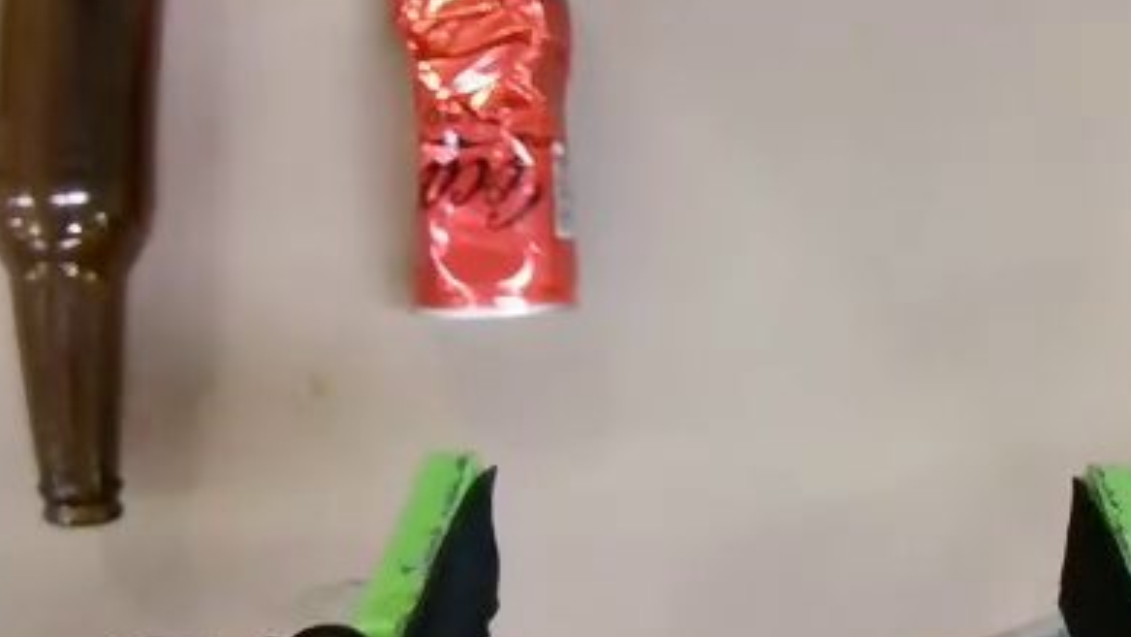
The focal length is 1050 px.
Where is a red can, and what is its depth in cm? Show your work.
Pixel: (481, 7)
Endpoints: (417, 109), (562, 101)
Apparent size = sqrt((562 - 417)^2 + (109 - 101)^2) = 145 px
Real size ≈ 4.4 cm
Depth = focal length * real size / apparent size = 1050 * 4.4 / 145 = 31.9 cm
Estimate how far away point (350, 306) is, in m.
0.328
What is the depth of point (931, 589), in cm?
40.9
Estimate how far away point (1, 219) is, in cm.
24.6
